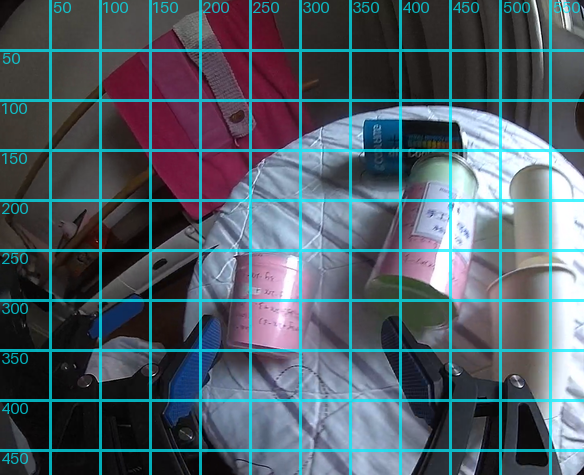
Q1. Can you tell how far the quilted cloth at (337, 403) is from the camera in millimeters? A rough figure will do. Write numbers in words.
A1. one hundred forty-seven millimetres

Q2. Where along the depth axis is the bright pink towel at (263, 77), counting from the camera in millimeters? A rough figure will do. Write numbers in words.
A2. eight hundred thirty millimetres

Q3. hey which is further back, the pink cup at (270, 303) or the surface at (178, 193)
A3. the surface at (178, 193)

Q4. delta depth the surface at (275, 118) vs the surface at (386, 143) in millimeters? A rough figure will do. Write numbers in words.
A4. seven hundred two millimetres

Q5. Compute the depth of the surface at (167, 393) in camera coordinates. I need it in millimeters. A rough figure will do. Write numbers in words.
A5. sixty-two millimetres

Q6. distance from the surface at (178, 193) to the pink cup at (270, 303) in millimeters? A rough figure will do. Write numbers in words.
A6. one thousand millimetres

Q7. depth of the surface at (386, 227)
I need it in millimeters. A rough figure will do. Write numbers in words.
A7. two hundred twenty-eight millimetres

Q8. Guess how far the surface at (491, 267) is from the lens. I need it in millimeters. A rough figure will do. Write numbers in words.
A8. one hundred sixty millimetres

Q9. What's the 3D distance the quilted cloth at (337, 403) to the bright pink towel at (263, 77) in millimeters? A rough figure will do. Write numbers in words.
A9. one thousand eighteen millimetres

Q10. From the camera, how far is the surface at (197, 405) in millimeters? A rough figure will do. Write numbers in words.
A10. one hundred seventy-nine millimetres

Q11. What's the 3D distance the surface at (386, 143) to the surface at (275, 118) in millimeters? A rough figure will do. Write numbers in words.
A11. eight hundred eighteen millimetres

